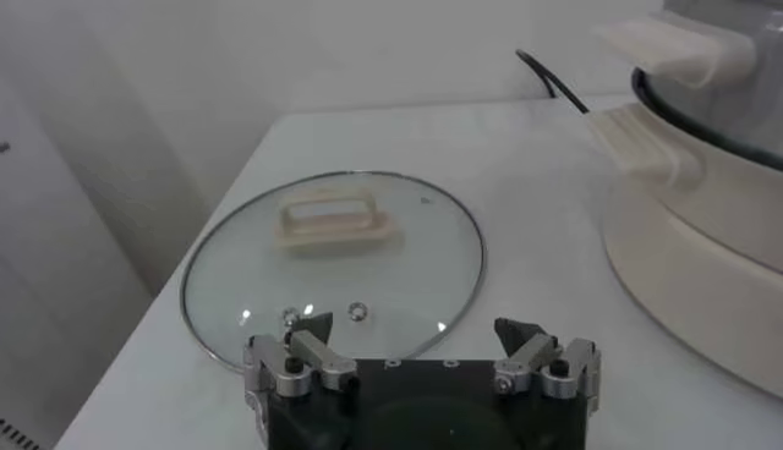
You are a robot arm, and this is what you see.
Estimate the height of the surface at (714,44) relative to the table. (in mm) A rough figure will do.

195 mm.

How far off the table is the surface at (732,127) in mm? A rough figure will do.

156 mm.

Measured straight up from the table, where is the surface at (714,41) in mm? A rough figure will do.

196 mm.

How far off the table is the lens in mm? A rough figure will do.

259 mm.

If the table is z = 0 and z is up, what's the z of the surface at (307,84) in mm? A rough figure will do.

46 mm.

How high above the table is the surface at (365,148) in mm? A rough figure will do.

0 mm.

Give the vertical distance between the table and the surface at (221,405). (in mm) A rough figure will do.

0 mm.

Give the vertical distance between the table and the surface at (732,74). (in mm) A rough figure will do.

183 mm.

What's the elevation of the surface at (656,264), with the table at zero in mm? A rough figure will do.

47 mm.

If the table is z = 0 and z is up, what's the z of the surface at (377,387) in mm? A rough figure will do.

145 mm.

